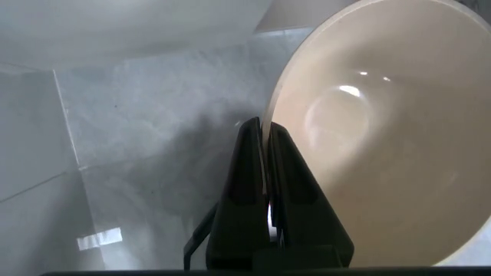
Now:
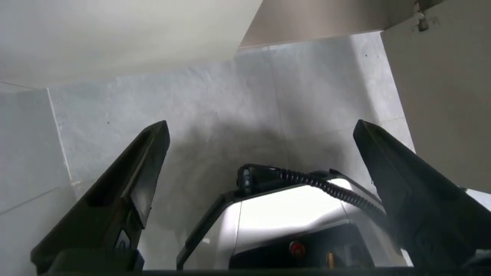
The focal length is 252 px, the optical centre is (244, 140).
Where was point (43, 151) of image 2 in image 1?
[49, 135]
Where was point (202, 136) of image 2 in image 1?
[212, 123]
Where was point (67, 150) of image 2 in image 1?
[74, 135]
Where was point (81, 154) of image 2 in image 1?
[88, 139]
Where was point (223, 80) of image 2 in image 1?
[235, 66]
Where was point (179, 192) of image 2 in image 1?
[187, 180]
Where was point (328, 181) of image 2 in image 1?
hidden
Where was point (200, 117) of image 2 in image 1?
[210, 104]
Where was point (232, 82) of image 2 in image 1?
[244, 68]
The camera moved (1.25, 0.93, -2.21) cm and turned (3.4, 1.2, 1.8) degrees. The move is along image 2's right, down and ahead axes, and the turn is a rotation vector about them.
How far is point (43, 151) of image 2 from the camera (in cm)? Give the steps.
Match in image 1: (49, 135)
Lens distortion: small
With the camera's turn undone = (49, 135) rotated by (-3.4, -1.2, -1.8) degrees = (40, 156)
Parallax in y = 156 − 151 = 5 px, too small to triangulate
Depth ≈ 52.9 cm
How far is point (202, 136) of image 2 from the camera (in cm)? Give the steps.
Match in image 1: (212, 123)
Lens distortion: small
With the camera's turn undone = (212, 123) rotated by (-3.4, -1.2, -1.8) degrees = (206, 139)
Parallax in x = 206 − 202 = 4 px, too small to triangulate
Depth ≈ 65.3 cm
